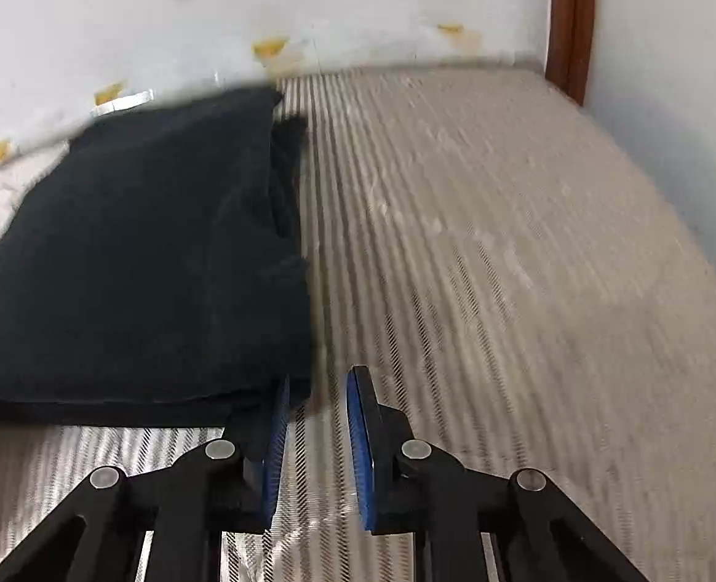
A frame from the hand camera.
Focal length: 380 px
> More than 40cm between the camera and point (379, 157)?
No.
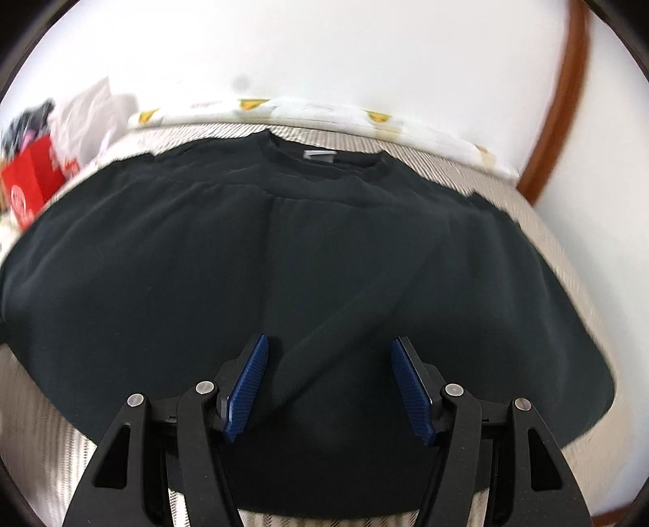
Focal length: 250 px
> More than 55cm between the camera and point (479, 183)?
No.
